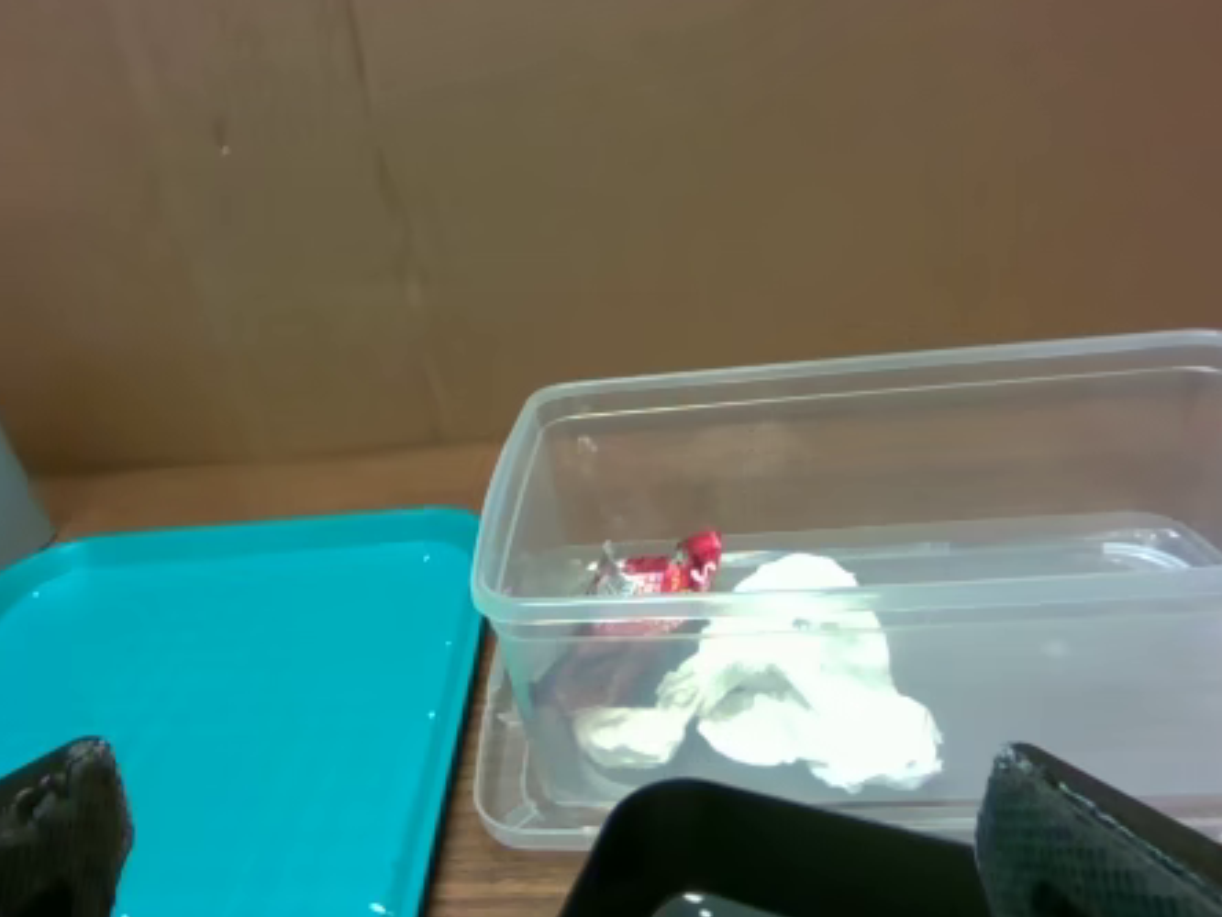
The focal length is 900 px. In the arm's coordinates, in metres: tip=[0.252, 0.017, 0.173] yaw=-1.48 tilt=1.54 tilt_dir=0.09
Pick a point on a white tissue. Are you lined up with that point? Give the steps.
White tissue: pixel (785, 689)
Going straight down, the gripper lands: below the image
Error right in the image: about 0.068 m
Error up in the image: about 0.194 m
Image right, in the arm's axes = (cos(yaw), sin(yaw)) = (cos(-1.48), sin(-1.48)) = (0.091, -0.996)
Image up, in the arm's axes = (-sin(yaw), cos(yaw)) = (0.996, 0.091)
Move = error right * image right + error up * image up = 0.068 * (0.091, -0.996) + 0.194 * (0.996, 0.091) = (0.199, -0.050) m
New position = tip + move = (0.252, 0.017) + (0.199, -0.050) = (0.451, -0.033) m
Length of the move = sqrt(0.199^2 + (-0.050)^2) = 0.205 m
Lined up (within 0.02 m)? 0.205 >= 0.02, so no
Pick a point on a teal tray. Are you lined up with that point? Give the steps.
Teal tray: pixel (254, 648)
Going straight down, the gripper lands: below the image
Error right in the image: about -0.174 m
Error up in the image: about 0.289 m
Image right, in the arm's axes = (cos(yaw), sin(yaw)) = (cos(-1.48), sin(-1.48)) = (0.091, -0.996)
Image up, in the arm's axes = (-sin(yaw), cos(yaw)) = (0.996, 0.091)
Move = error right * image right + error up * image up = -0.174 * (0.091, -0.996) + 0.289 * (0.996, 0.091) = (0.272, 0.200) m
New position = tip + move = (0.252, 0.017) + (0.272, 0.200) = (0.524, 0.217) m
Length of the move = sqrt(0.272^2 + 0.200^2) = 0.338 m
Lined up (within 0.02 m)? 0.338 >= 0.02, so no
